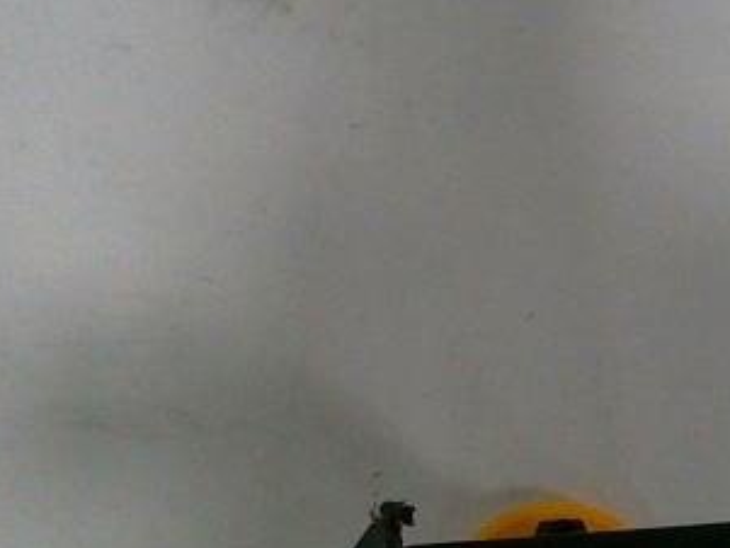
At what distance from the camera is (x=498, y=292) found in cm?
16.9

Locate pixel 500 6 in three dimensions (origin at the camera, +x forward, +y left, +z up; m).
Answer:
(0.183, -0.026, 0.050)

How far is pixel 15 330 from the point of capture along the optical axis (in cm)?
17.8

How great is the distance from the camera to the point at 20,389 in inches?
6.89

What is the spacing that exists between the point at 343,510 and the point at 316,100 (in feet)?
0.244

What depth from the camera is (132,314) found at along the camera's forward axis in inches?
6.93

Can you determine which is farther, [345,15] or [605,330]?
[345,15]

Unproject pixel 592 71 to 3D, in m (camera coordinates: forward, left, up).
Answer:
(0.177, -0.042, 0.037)

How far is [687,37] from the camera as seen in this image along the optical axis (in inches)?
6.96

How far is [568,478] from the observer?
15.9 cm

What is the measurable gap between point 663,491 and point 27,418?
110 millimetres

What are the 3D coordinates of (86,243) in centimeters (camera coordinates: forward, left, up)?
(18.0, 4.9, 0.5)

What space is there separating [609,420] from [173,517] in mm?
76

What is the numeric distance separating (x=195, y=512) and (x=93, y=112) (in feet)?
0.249

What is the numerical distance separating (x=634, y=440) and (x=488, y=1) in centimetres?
8.6

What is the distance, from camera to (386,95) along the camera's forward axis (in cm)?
18.1

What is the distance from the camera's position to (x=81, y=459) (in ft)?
0.560

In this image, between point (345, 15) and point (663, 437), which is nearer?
point (663, 437)

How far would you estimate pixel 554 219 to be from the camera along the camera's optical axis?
17.1cm

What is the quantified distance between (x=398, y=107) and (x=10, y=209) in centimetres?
7.3

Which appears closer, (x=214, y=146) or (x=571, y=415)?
(x=571, y=415)
